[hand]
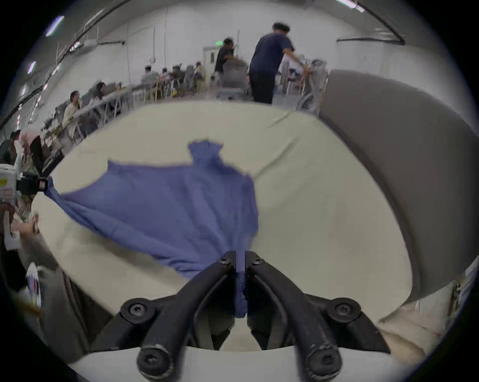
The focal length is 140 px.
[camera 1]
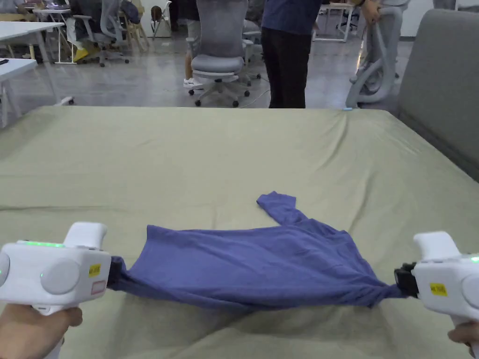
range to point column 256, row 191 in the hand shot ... 37 cm
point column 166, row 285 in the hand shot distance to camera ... 19 cm
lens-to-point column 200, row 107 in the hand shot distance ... 93 cm
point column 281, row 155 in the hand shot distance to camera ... 50 cm
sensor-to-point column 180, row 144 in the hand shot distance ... 51 cm
